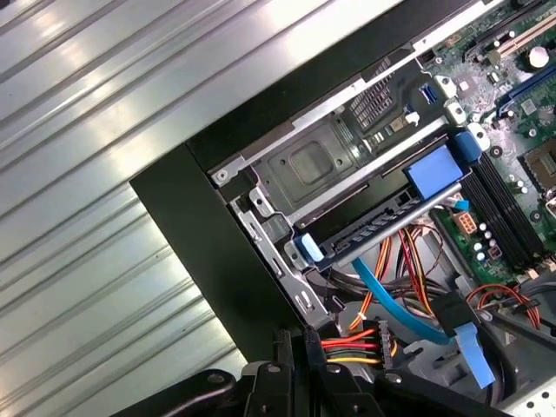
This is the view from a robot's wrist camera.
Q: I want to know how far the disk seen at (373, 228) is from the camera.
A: about 20.0 centimeters
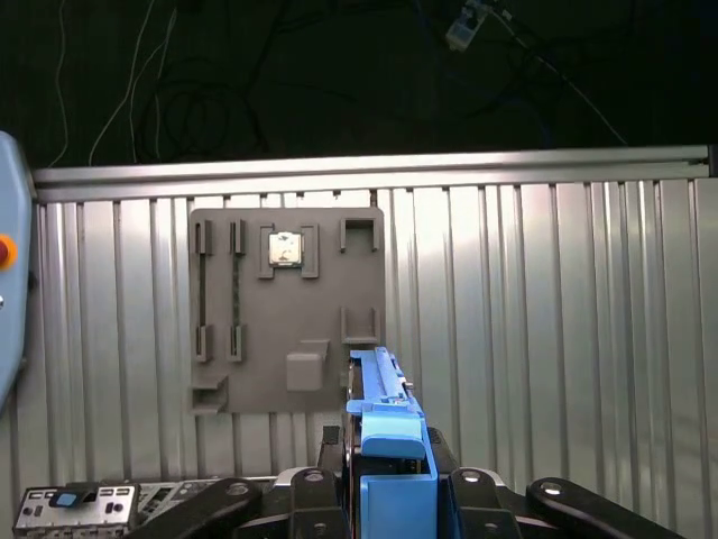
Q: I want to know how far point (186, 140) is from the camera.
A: about 132.1 centimeters
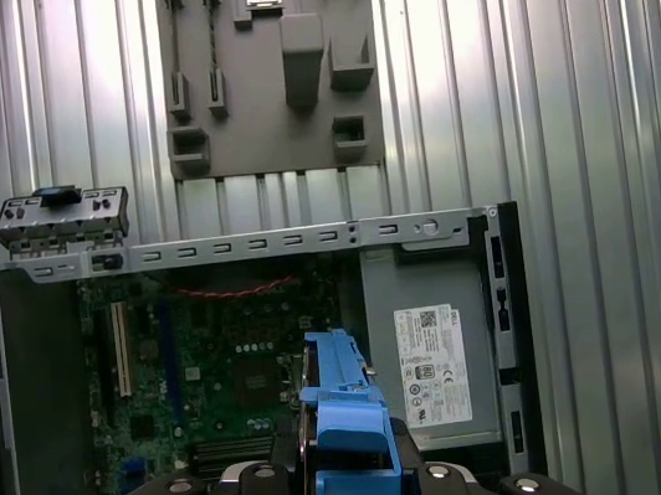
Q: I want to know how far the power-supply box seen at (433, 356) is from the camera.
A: about 32.2 centimeters
